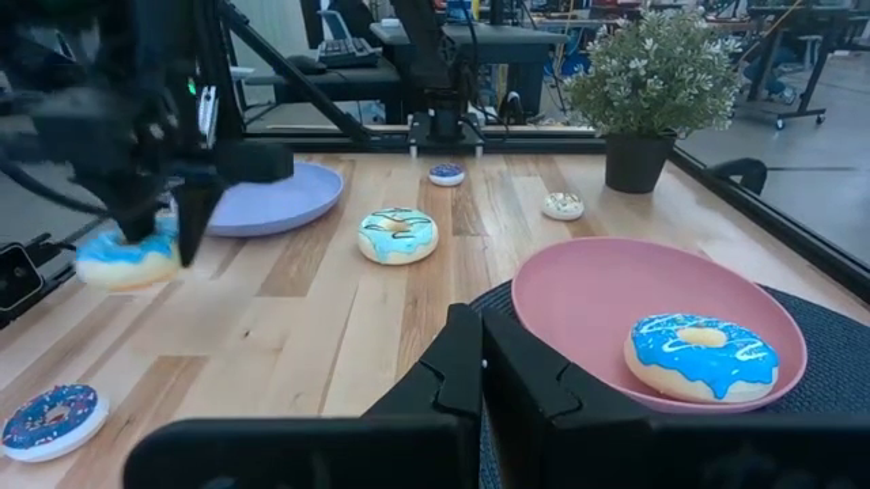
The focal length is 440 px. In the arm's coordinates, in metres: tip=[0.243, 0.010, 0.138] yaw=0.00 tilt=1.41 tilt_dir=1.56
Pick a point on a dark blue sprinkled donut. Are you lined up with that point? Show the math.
Dark blue sprinkled donut: at (31, 429)
Where the gripper would land if lowered straight down: below the picture
Gap right in the picture ≈ -0.228 m
Gap up in the picture ≈ 0.075 m
Picture right, in the arm's axes = (cos(yaw), sin(yaw)) = (cos(0.00), sin(0.00)) = (1.000, 0.000)
Picture up, in the arm's axes = (-sin(yaw), cos(yaw)) = (0.000, 1.000)
Move = gap right × picture right + gap up × picture up = -0.228 × (1.000, 0.000) + 0.075 × (0.000, 1.000) = (-0.228, 0.075) m
New position = tip + move = (0.243, 0.010) + (-0.228, 0.075) = (0.015, 0.085) m
Length of the move = √((-0.228)² + 0.075²) = 0.240 m
Lined up (within 0.02 m)? 0.240 ≥ 0.02, so no
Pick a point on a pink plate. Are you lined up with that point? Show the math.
Pink plate: at (596, 283)
Where the gripper would land if lowered straight down: below the picture
Gap right in the picture ≈ 0.133 m
Gap up in the picture ≈ 0.228 m
Picture right, in the arm's axes = (cos(yaw), sin(yaw)) = (cos(0.00), sin(0.00)) = (1.000, 0.000)
Picture up, in the arm's axes = (-sin(yaw), cos(yaw)) = (0.000, 1.000)
Move = gap right × picture right + gap up × picture up = 0.133 × (1.000, 0.000) + 0.228 × (0.000, 1.000) = (0.133, 0.228) m
New position = tip + move = (0.243, 0.010) + (0.133, 0.228) = (0.376, 0.238) m
Length of the move = √(0.133² + 0.228²) = 0.264 m
Lined up (within 0.02 m)? 0.264 ≥ 0.02, so no
